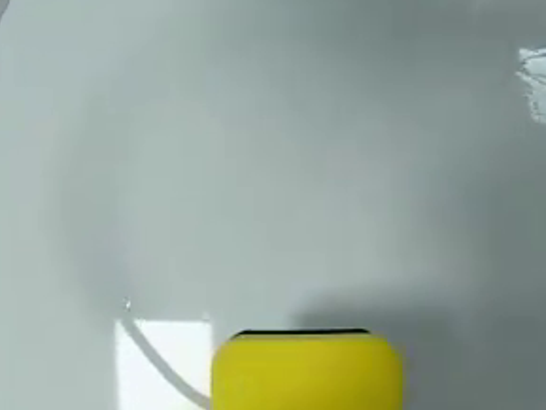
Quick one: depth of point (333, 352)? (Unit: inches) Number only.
3.4
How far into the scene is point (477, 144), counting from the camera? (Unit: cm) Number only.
16.3
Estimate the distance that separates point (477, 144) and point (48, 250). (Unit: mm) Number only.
211
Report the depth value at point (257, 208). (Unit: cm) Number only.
16.8
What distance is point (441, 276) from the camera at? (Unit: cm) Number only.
15.1
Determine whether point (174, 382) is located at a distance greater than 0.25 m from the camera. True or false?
False.
